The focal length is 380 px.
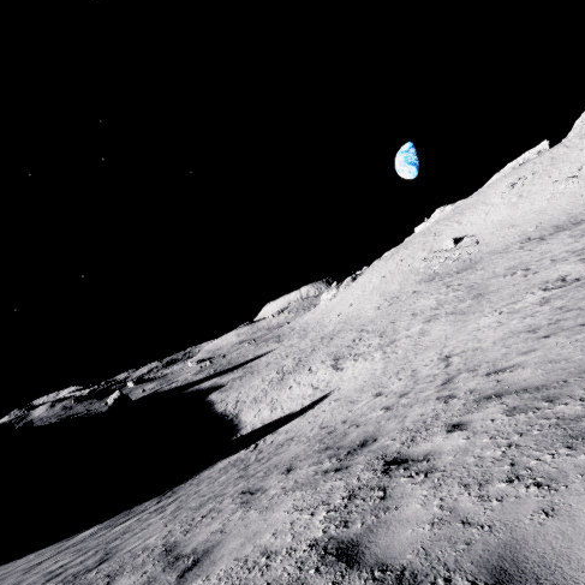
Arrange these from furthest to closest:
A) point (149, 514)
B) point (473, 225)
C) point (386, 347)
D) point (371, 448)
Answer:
point (473, 225), point (386, 347), point (149, 514), point (371, 448)

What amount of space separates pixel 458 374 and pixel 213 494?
7479 millimetres

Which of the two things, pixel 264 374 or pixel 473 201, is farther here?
pixel 473 201

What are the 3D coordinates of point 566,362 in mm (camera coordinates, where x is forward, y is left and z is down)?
(6576, -4366, 1134)

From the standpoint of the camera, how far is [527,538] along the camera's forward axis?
274 cm

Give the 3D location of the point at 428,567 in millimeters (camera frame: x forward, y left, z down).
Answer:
(2833, -954, 1969)

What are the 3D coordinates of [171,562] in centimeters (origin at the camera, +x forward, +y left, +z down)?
(555, 181, 401)

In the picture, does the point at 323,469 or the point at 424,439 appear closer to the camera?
the point at 424,439

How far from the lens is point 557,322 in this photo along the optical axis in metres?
10.7

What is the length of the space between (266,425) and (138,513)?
14.1 meters

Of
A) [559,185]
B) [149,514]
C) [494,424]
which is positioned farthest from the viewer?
[559,185]

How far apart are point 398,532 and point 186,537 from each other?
186 inches

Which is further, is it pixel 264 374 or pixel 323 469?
pixel 264 374

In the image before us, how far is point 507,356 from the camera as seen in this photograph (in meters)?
9.65

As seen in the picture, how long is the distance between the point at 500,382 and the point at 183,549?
6.09m

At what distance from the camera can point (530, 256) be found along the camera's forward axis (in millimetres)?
31700

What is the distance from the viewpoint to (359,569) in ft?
10.2

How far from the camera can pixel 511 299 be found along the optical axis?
21.8 meters

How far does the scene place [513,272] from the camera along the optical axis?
29.2 meters

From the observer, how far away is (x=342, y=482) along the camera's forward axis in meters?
5.68

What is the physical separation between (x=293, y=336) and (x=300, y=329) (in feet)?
11.5

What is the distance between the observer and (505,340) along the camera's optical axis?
12.6 m

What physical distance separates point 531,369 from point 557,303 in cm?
850
